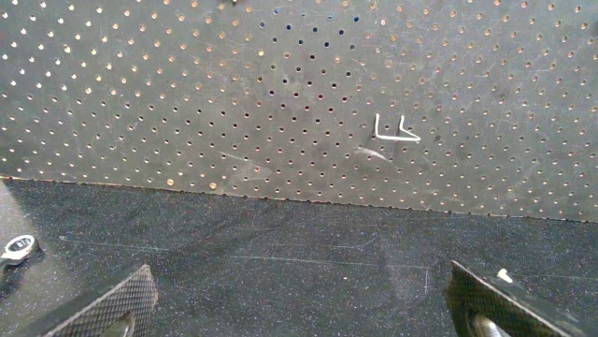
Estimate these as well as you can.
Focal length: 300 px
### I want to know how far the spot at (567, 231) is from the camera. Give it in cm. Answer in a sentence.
The spot at (567, 231) is at a depth of 36.7 centimetres.

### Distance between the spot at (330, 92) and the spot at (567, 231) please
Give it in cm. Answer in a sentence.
Measured point to point, the spot at (330, 92) and the spot at (567, 231) are 33.9 centimetres apart.

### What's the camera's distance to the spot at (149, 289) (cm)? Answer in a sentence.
Measured from the camera, the spot at (149, 289) is 9.8 centimetres away.

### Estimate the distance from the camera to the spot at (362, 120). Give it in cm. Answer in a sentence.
From the viewpoint of this photo, the spot at (362, 120) is 33.4 centimetres away.

